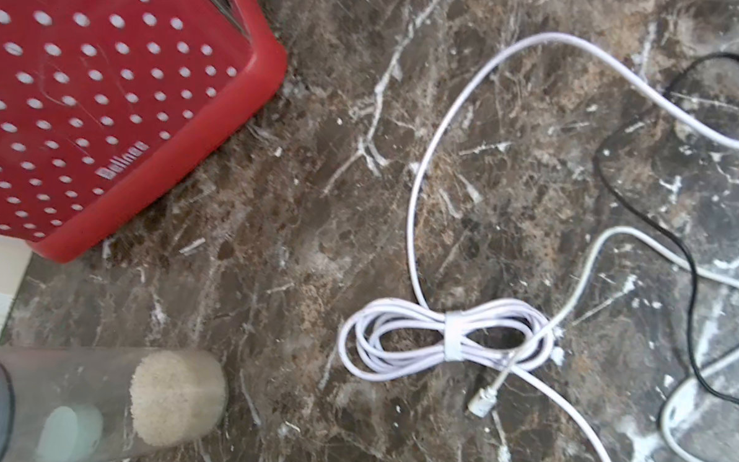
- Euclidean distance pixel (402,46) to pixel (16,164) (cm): 27.8
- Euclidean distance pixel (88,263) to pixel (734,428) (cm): 50.3
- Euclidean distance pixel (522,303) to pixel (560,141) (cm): 10.2
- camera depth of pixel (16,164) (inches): 12.1
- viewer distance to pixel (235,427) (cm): 30.9
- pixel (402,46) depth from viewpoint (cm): 32.6
